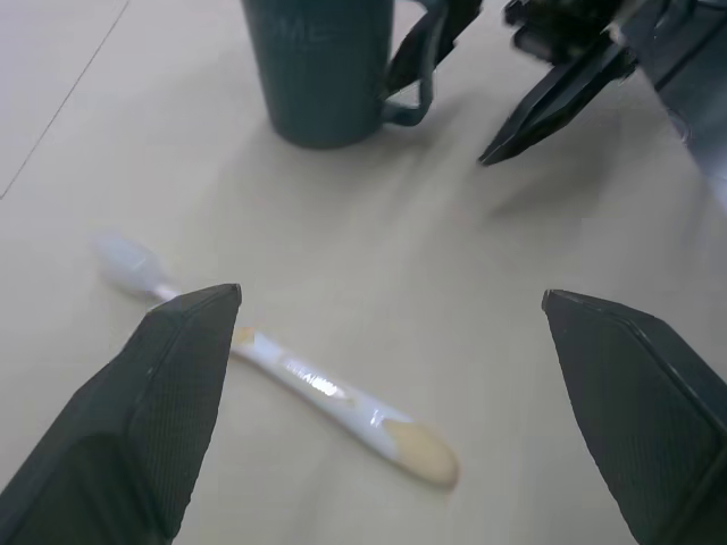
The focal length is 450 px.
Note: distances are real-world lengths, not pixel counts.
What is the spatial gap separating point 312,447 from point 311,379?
2.7 centimetres

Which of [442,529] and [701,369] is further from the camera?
[442,529]

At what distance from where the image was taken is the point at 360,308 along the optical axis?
0.21m

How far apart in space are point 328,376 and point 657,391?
5.36 inches

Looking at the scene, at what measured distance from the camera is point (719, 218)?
24.2 centimetres

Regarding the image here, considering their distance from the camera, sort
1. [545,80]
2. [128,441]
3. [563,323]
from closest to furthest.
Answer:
[128,441], [563,323], [545,80]

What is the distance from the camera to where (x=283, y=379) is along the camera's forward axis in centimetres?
18.5

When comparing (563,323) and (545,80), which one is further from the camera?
(545,80)

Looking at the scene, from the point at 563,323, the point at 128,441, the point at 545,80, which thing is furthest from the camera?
the point at 545,80

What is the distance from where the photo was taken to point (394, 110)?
0.871 feet

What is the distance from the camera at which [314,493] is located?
0.16 meters

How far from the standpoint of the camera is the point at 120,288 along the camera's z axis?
0.21 meters

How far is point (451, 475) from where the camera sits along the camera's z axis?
6.47 inches

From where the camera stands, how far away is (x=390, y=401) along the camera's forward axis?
0.18 metres

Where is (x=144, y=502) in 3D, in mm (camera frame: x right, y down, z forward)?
(-30, 32, 61)

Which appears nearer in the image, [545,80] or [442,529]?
[442,529]

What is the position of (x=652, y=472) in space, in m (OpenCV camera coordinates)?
(0.043, 0.029, 0.065)

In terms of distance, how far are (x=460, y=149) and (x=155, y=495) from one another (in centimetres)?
24.6

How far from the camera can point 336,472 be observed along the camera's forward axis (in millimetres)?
168

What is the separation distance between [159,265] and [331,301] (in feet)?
0.29

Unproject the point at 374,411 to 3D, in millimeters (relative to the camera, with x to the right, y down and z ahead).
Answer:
(4, 55, 177)

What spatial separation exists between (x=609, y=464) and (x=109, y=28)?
464mm
